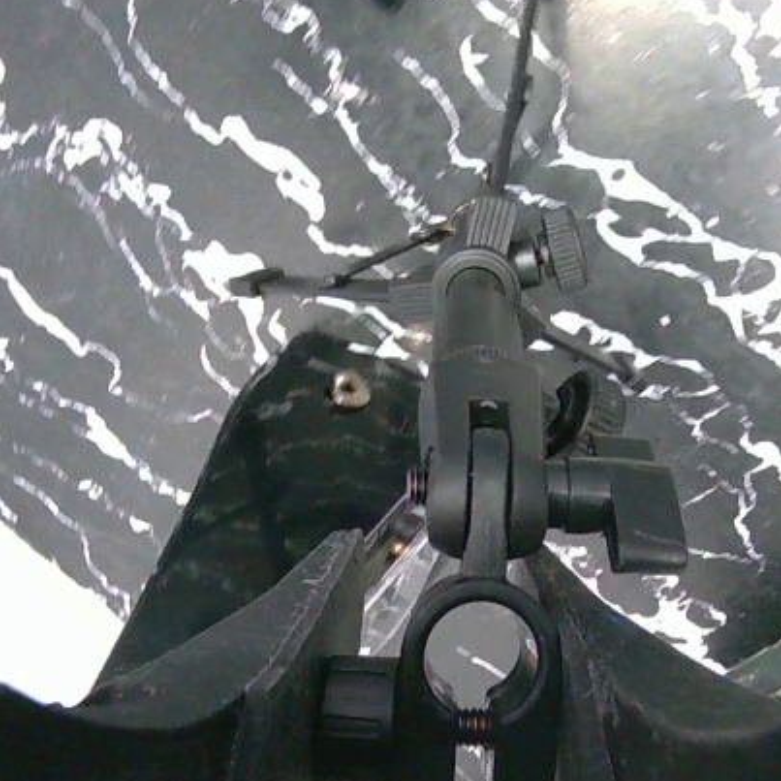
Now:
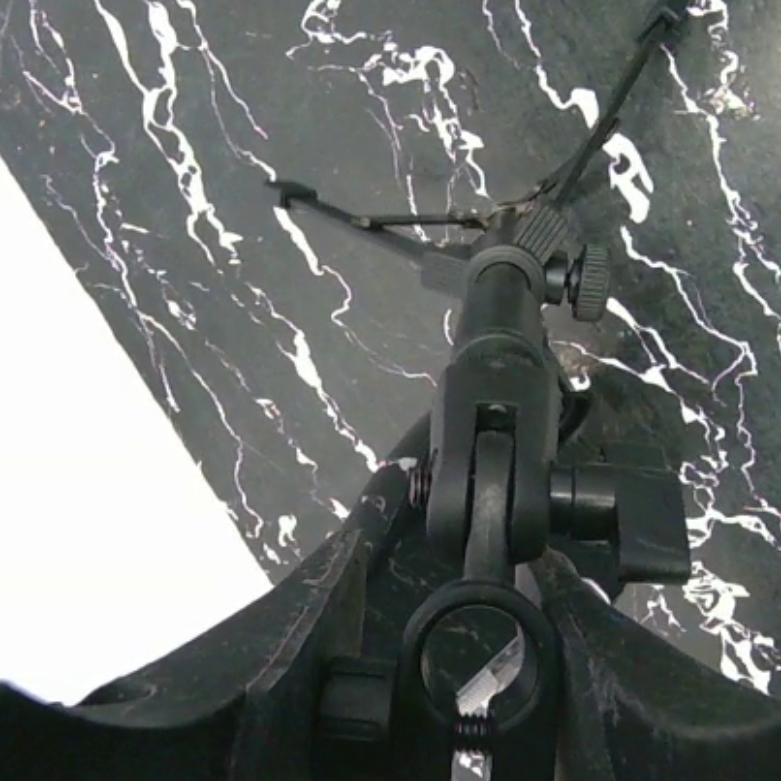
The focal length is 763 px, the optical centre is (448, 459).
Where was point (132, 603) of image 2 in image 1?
hidden
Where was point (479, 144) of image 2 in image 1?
[167, 194]
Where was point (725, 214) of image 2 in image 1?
[384, 188]
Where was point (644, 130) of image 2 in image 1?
[291, 139]
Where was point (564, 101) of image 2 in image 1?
[219, 135]
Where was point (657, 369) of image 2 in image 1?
[389, 341]
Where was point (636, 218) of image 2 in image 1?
[316, 215]
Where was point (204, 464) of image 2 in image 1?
[58, 561]
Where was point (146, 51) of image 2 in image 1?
out of view
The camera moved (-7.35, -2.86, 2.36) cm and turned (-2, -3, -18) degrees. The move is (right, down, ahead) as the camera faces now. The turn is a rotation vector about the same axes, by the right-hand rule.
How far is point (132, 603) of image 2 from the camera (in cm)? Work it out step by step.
In image 1: hidden, so can't triangulate
Depth ≈ 44.0 cm
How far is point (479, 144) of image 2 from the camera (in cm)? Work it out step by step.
In image 1: (167, 194)
Lens distortion: small
With the camera's turn undone = (167, 194) rotated by (2, 3, 18) degrees = (306, 100)
Shift in x = 306 − 479 = -173 px
Pixels from centre = 306 − 448 = -142 px
Depth = (focal length × move right − pixels from centre × move ahead) ÷ shift = (763 × (-7.35) − (-142) × 2.36) ÷ (-173) = (-5608.05 − (-335.12)) ÷ (-173) = -5272.93 ÷ (-173) = 30.5 cm
